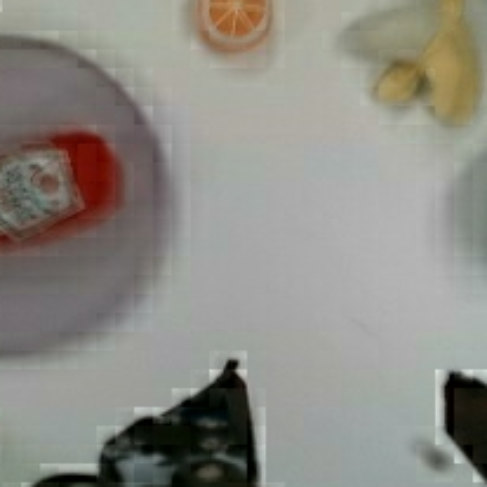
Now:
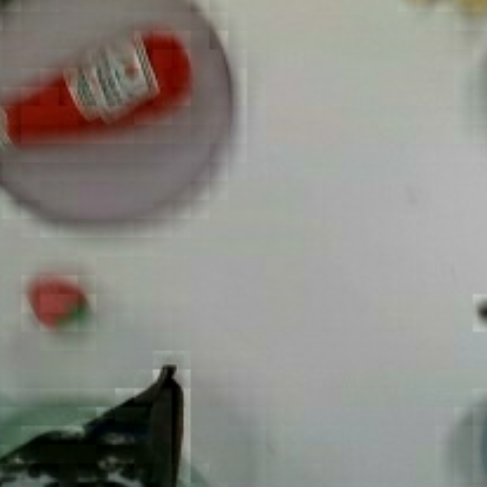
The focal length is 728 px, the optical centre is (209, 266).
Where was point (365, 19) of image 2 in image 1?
out of view
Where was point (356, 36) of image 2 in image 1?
out of view
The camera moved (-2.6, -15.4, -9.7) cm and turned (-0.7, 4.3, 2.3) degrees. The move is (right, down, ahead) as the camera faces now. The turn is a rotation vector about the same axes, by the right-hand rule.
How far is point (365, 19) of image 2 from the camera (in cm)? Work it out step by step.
In image 1: out of view, so can't triangulate
Estimated depth ≈ 58.3 cm
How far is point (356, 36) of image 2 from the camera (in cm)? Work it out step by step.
In image 1: out of view, so can't triangulate
Estimated depth ≈ 58.3 cm
